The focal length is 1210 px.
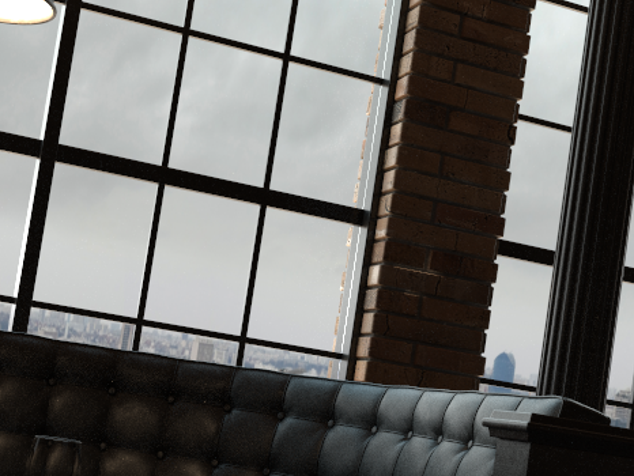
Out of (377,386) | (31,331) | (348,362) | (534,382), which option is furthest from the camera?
(534,382)

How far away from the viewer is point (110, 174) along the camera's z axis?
4.34 m

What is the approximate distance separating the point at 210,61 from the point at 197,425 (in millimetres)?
1490

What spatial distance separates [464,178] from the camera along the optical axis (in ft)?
15.0

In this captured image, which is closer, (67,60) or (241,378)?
(241,378)

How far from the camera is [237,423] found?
3.62m

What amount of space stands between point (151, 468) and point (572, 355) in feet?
4.25

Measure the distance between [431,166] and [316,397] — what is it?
1.31 meters

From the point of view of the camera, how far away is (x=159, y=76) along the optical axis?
444cm

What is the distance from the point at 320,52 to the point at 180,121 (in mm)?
619

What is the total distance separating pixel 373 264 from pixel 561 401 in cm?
202

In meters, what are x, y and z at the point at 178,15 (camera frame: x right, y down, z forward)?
(-0.50, -0.81, 4.48)

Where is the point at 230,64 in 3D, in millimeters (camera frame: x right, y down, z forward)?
(-319, -637, 4534)

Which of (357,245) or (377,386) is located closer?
(377,386)

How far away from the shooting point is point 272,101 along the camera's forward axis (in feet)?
15.0

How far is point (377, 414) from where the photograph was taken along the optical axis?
3.37 metres

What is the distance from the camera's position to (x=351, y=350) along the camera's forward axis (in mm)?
4499

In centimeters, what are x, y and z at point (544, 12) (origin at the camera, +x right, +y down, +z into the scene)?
(93, -91, 501)

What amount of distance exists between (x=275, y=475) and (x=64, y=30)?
176cm

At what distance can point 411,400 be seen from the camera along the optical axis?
3.25 m

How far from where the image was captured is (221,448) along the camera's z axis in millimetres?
3605

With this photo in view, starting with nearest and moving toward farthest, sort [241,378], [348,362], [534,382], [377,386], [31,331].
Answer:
[377,386] < [241,378] < [31,331] < [348,362] < [534,382]

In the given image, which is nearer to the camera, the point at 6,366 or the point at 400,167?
the point at 6,366
